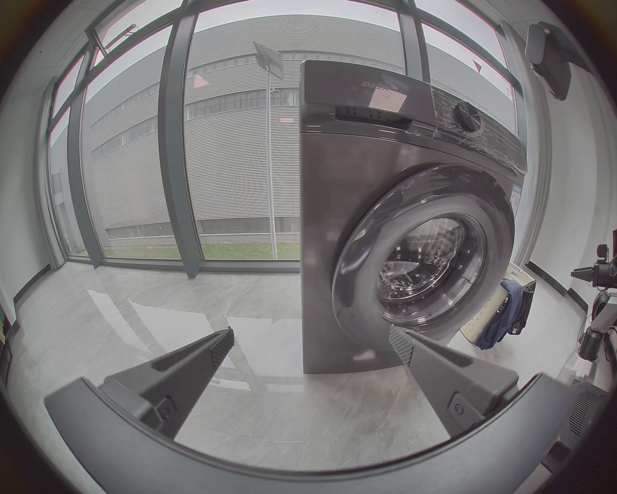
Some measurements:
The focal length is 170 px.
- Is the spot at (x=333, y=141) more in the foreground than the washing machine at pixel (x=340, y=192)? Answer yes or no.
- yes
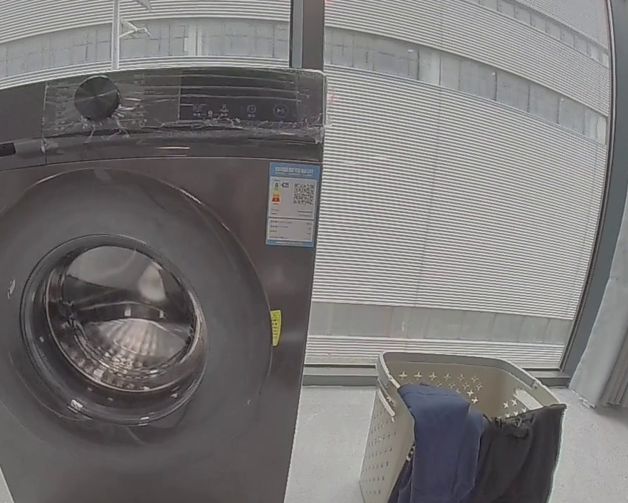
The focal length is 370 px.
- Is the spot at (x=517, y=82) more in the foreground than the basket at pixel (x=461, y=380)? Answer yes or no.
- no
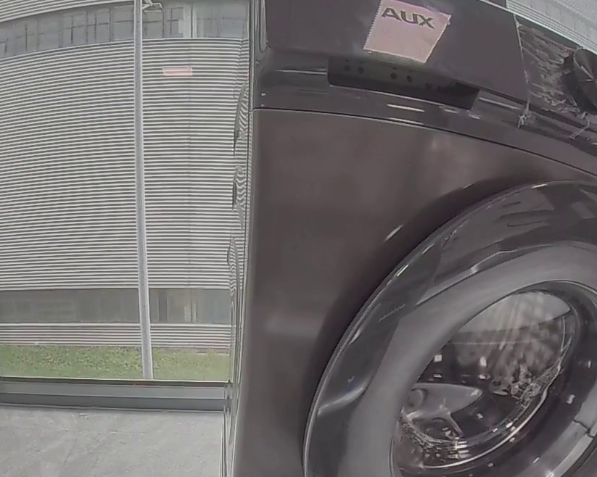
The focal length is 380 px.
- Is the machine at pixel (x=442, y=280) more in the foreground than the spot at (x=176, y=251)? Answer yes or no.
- yes
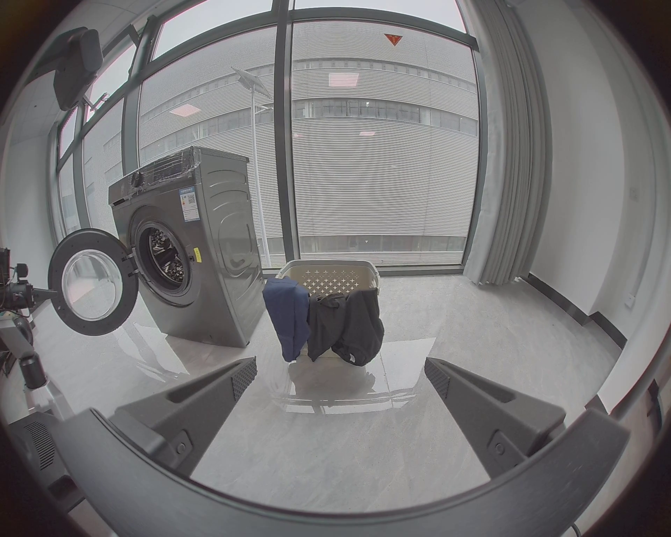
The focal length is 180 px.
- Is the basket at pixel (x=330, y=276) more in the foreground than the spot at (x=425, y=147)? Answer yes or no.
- yes
